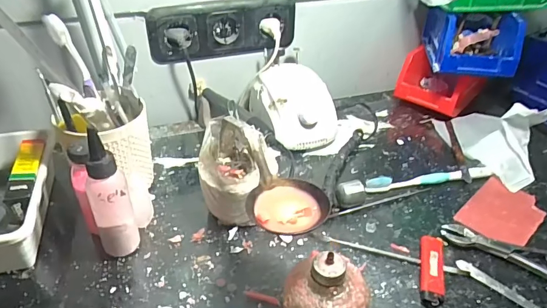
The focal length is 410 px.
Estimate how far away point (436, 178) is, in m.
0.53
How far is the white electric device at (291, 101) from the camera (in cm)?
62.3
